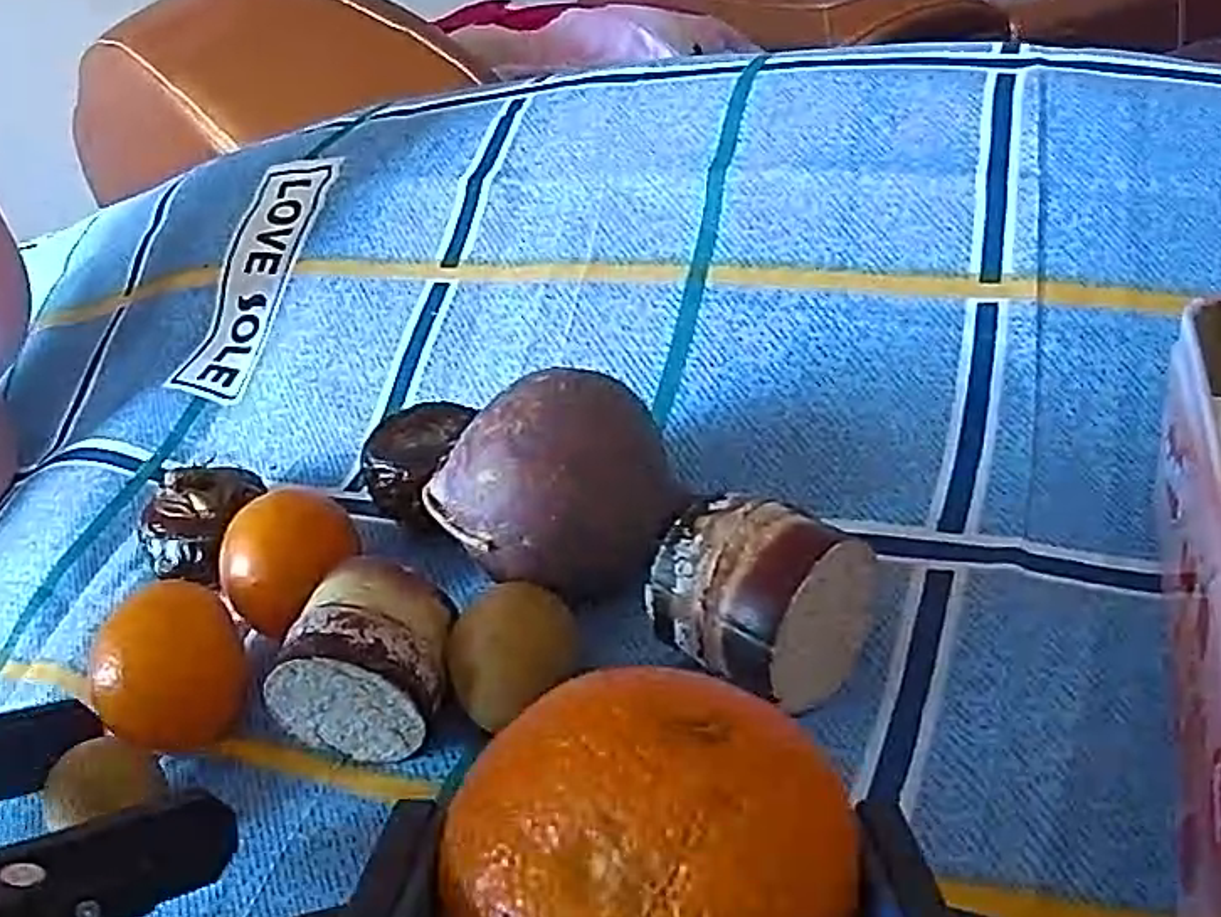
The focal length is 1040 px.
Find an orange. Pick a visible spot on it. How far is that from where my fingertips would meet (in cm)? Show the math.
Where the fingertips would meet: pixel (645, 842), depth ≈ 12.9 cm
Orange: pixel (653, 874), depth ≈ 9.5 cm
Forward = object depth - fingertip depth = 9.5 - 12.9 = -3.4 cm
Right of the fingertips ≈ 0.1 cm
Down from the fingertips ≈ -0.6 cm
Distance = sqrt(forward^2 + right^2 + down^2) = sqrt((-3.4)^2 + 0.1^2 + (-0.6)^2) = 3.5 cm
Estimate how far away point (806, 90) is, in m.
0.277
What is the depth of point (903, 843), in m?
0.103
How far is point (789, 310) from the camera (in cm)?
26.1
